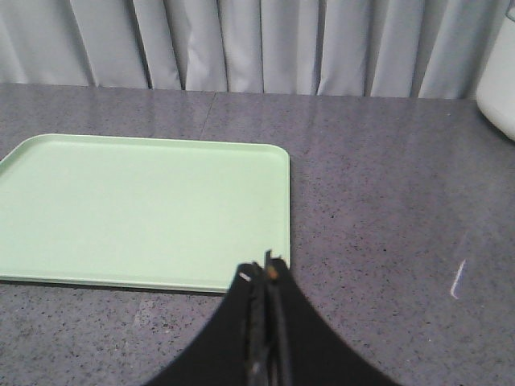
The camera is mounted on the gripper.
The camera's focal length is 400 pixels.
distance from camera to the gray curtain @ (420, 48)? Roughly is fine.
69 cm
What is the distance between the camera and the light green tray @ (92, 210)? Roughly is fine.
46 cm
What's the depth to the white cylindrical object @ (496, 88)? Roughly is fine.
60 cm
